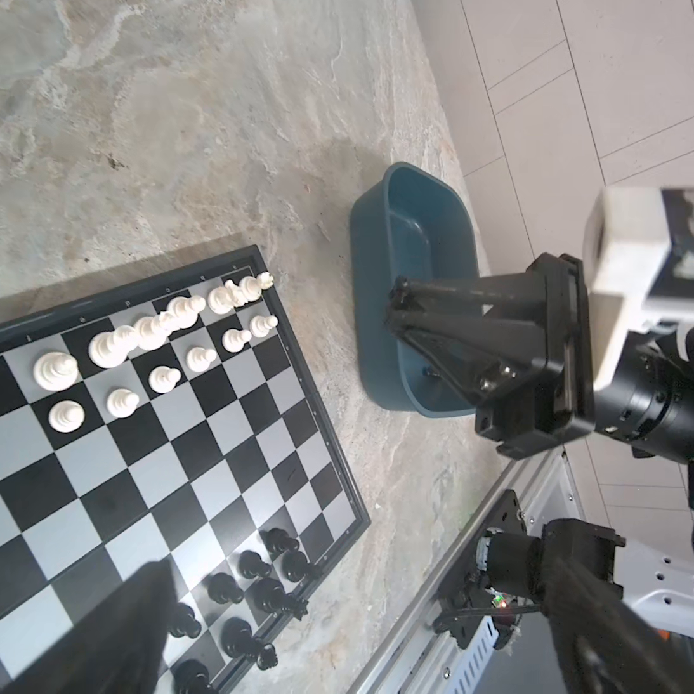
1. Picture a shutter sliding up over the image from the bottom. Which gets covered first: the pawn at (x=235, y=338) or the black chessman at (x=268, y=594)?
the black chessman
2. In top-left-origin pixel coordinates, is the y of the black chessman minus the y of the pawn positive or negative?
positive
3. Which direction of camera yaw, left or right, would bring the pawn closer to the middle of the image?
left
